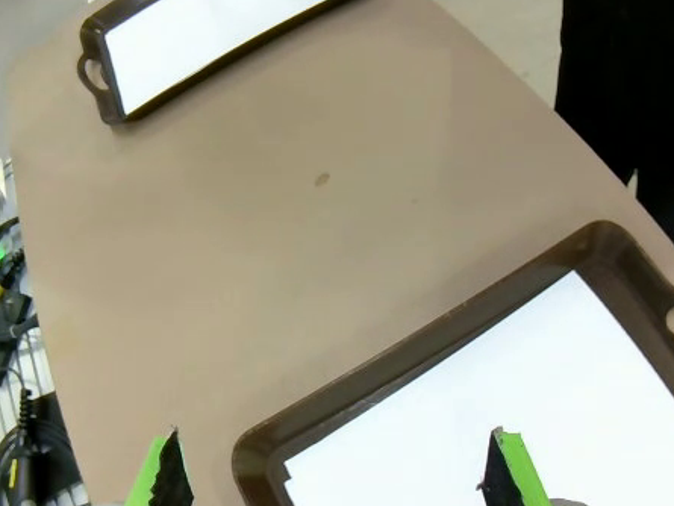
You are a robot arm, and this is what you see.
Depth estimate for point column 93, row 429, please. 493 mm
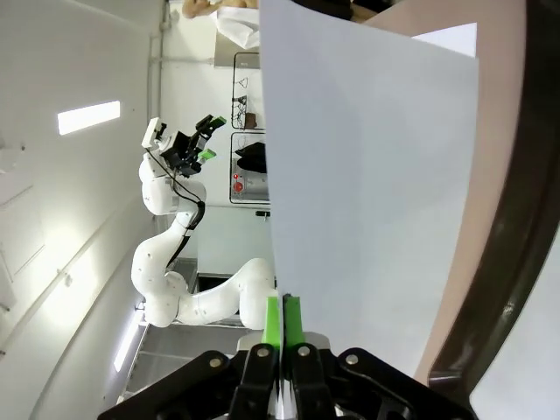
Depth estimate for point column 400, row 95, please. 145 mm
